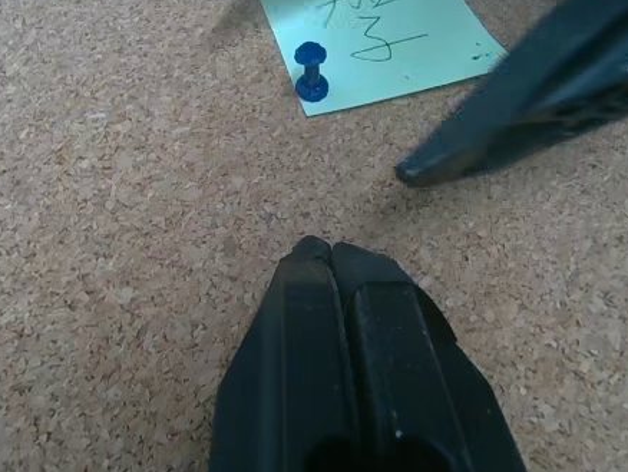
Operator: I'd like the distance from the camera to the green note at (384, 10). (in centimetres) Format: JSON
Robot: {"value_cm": 14.7}
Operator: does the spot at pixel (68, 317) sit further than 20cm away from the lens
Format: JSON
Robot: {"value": false}
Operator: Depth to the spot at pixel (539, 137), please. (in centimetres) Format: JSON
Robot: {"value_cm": 8.9}
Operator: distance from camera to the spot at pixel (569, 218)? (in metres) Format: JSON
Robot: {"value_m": 0.118}
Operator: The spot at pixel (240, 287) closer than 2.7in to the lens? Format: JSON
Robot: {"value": false}
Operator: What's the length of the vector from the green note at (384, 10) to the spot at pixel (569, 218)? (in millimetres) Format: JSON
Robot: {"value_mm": 71}
